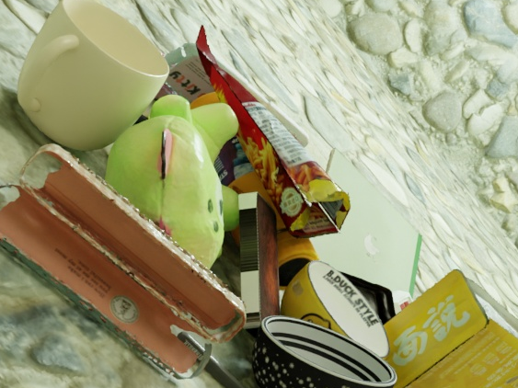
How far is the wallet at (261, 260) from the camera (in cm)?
75.4
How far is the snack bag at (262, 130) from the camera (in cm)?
81.8
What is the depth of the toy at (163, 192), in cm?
69.6
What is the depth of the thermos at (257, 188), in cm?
88.0
